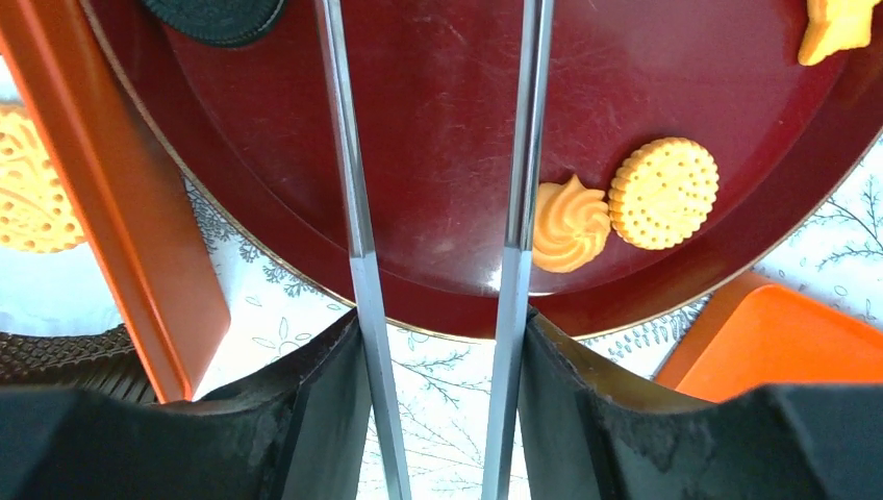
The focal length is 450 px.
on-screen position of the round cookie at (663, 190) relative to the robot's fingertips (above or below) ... Above
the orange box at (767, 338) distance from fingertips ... 0.21 m
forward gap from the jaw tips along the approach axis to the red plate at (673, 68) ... 0.09 m
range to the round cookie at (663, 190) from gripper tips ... 0.11 m
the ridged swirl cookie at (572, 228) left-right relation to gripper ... Right
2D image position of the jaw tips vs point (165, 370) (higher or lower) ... Higher
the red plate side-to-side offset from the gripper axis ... Right: 0.09 m
